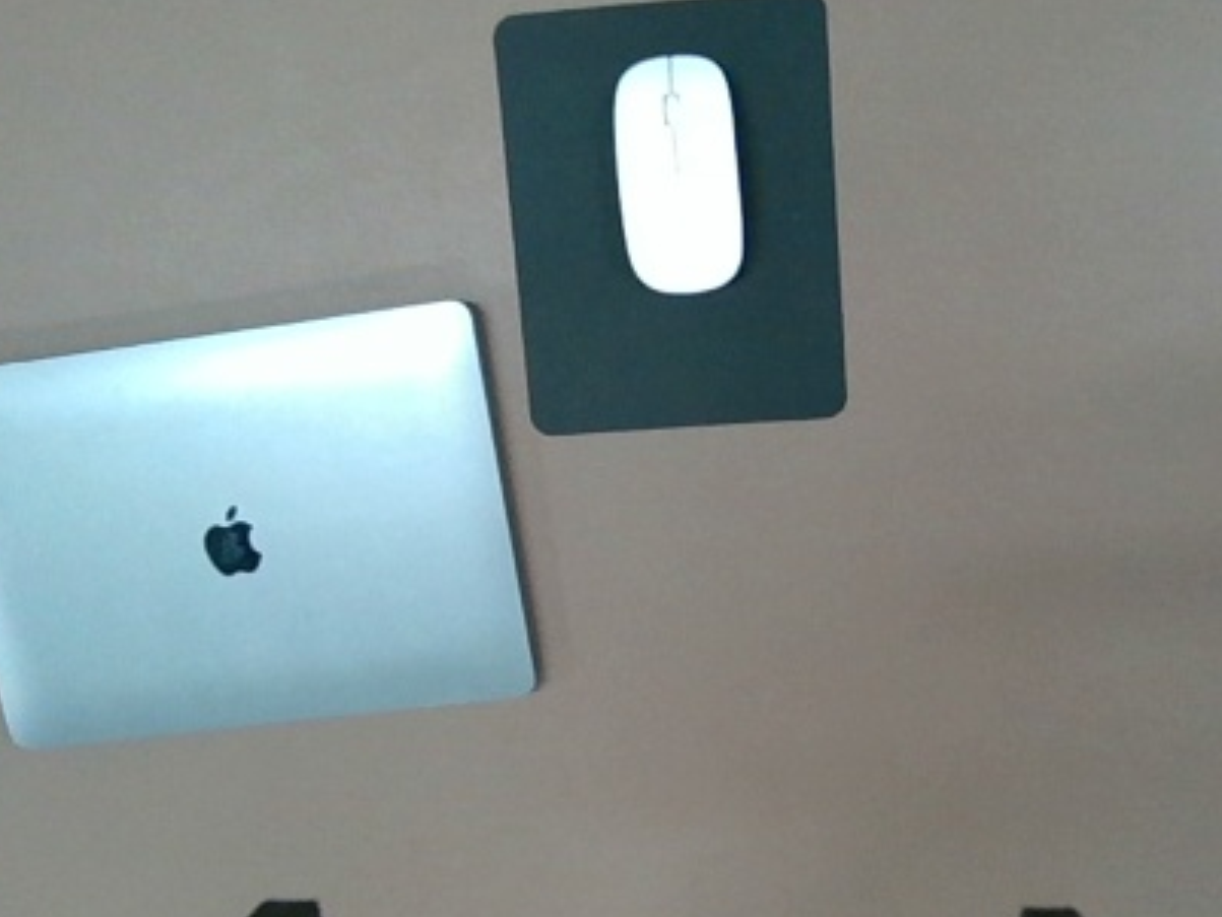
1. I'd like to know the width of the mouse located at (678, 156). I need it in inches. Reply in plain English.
Around 2.3 inches across.
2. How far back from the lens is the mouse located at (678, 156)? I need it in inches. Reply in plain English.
22.4 inches, roughly.
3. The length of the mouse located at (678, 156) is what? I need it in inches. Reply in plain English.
Approximately 4.5 inches.
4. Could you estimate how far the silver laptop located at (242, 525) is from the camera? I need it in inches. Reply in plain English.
Roughly 24.8 inches from the viewpoint.
